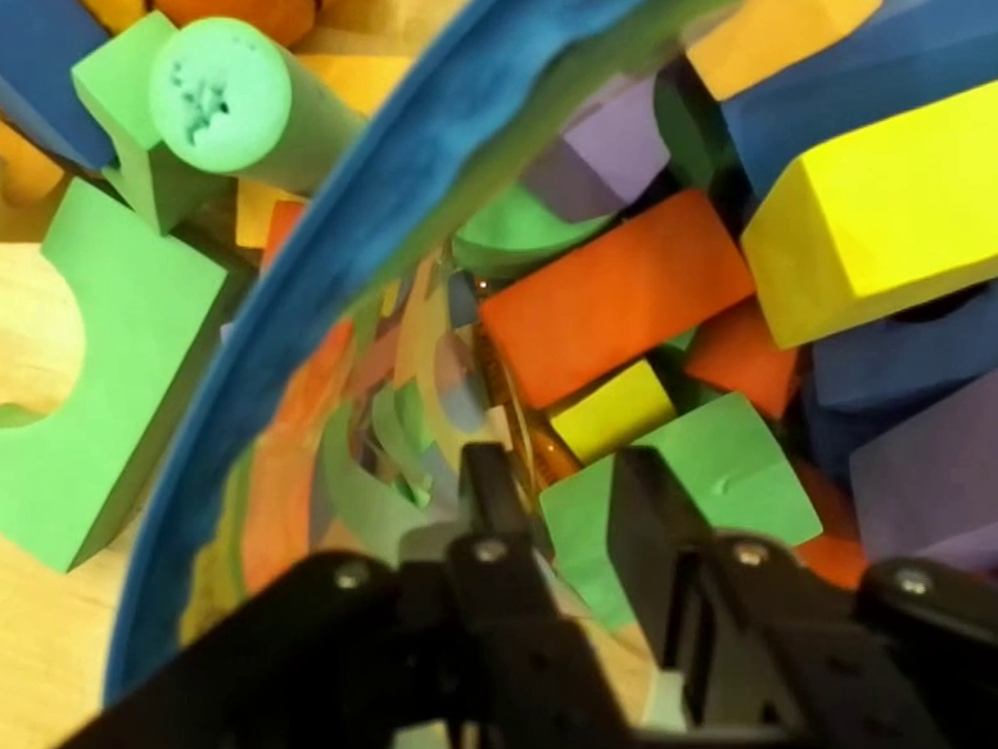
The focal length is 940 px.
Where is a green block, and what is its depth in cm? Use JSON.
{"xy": [43, 470], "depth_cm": 39.7}
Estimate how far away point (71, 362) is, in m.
0.43
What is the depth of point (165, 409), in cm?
38.9
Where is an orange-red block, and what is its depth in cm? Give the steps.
Location: (654, 278)
Opposite edges: (503, 360), (729, 236)
Size in pixels = √((729 - 503)² + (360 - 236)²) = 258 px
True size ≈ 7.6 cm
Distance from the camera = focal length × true size / size in pixels = 940 × 7.6 / 258 = 27.7 cm
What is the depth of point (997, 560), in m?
0.26
